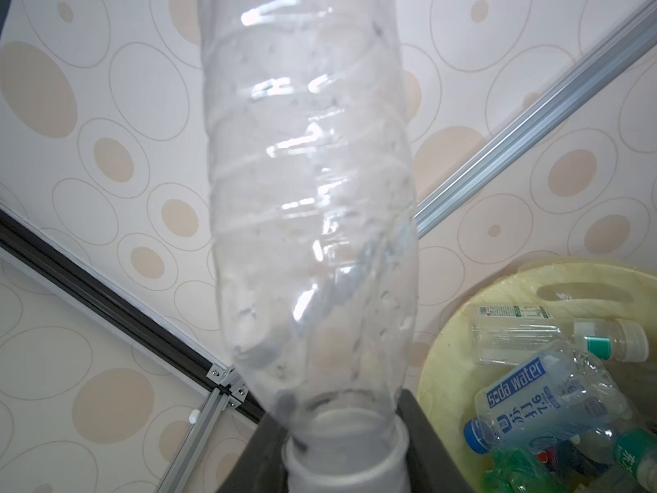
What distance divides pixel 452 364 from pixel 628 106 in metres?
0.36

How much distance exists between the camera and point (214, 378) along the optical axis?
1.790 ft

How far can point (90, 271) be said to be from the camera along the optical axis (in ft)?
1.59

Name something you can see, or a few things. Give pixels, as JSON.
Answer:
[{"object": "blue-labelled soda water bottle", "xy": [545, 397]}]

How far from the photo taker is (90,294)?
1.568ft

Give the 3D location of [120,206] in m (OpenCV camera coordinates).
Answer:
(-0.316, -0.058, 0.439)

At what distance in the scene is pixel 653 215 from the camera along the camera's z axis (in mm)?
351

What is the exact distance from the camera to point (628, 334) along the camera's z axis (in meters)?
0.27

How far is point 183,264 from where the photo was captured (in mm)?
473

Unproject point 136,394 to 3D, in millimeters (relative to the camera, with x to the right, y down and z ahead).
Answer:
(-315, 227, 472)

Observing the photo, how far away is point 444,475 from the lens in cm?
5.8

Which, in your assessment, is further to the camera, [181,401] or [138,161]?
[181,401]

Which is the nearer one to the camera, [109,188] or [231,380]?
[109,188]

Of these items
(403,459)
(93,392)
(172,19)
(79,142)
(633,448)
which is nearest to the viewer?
(403,459)

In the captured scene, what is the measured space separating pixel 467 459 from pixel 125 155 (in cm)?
57.7

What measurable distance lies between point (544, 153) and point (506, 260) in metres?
0.15

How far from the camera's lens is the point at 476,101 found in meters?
0.32

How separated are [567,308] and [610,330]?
0.05 meters
